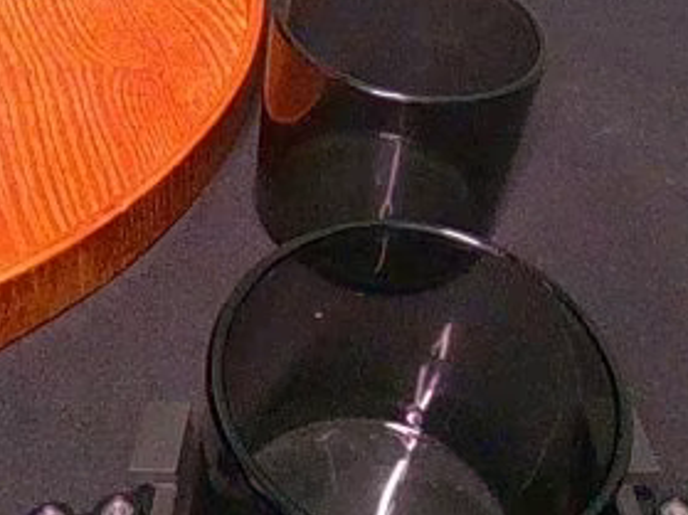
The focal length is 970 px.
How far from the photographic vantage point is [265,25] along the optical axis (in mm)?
309

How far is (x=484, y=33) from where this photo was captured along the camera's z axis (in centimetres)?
25.8

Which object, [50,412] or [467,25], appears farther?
[467,25]

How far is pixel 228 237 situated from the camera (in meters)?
0.257

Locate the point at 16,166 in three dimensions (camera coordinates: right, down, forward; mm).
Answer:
(-88, -25, 261)

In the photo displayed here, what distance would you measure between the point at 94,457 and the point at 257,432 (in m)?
0.038

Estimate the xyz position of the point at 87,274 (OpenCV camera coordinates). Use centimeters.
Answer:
(-6.1, 0.4, 23.2)

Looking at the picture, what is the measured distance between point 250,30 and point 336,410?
5.76 inches

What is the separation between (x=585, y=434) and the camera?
176 mm

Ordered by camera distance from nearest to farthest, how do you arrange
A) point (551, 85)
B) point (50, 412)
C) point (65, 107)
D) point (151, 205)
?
1. point (50, 412)
2. point (151, 205)
3. point (65, 107)
4. point (551, 85)

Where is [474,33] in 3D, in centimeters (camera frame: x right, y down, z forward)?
(3.6, -6.1, 26.0)

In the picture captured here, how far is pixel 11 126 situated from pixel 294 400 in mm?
131

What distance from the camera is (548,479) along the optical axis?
18.3cm

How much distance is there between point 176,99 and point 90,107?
2.5cm

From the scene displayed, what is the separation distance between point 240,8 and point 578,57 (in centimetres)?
12.1

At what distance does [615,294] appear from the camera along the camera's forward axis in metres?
0.259

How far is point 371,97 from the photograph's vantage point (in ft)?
0.704

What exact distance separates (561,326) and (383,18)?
0.121 metres

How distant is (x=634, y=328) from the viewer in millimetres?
251

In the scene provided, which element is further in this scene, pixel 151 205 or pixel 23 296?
pixel 151 205

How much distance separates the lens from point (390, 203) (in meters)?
0.233

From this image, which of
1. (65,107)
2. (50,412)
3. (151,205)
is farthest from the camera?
(65,107)

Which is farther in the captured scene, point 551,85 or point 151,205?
point 551,85
